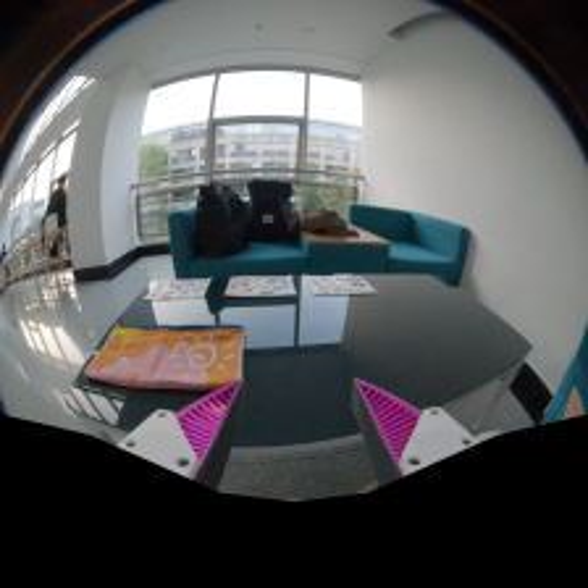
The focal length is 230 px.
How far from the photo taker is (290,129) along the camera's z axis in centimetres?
228.5

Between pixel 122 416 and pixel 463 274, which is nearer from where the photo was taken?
pixel 122 416

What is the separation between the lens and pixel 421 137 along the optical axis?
4.231 ft

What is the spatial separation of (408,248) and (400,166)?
91.9cm

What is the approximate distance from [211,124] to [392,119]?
6.759ft

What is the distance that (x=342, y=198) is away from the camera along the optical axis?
8.942 ft

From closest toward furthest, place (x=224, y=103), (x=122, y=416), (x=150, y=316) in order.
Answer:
(x=122, y=416) < (x=150, y=316) < (x=224, y=103)

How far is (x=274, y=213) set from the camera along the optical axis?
1.314 metres

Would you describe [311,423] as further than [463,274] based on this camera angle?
No

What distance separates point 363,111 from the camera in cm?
209.2

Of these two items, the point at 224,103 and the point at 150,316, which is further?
the point at 224,103

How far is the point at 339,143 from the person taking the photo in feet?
7.848

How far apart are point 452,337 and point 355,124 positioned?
2941mm

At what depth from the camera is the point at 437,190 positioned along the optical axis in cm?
131.5

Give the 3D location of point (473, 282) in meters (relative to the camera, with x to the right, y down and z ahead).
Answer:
(1.113, -0.069, 1.096)

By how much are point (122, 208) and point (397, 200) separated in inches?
120.65

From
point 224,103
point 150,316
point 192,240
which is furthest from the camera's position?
point 224,103

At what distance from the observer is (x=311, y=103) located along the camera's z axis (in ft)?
6.884

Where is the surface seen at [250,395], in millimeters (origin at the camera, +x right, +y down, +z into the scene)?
(-68, 158, 328)

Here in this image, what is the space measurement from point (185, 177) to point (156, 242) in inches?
37.15

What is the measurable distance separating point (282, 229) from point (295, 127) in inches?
75.12

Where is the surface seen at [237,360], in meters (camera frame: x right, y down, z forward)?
(-0.097, 0.116, 0.374)

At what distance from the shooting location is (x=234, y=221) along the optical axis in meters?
1.042
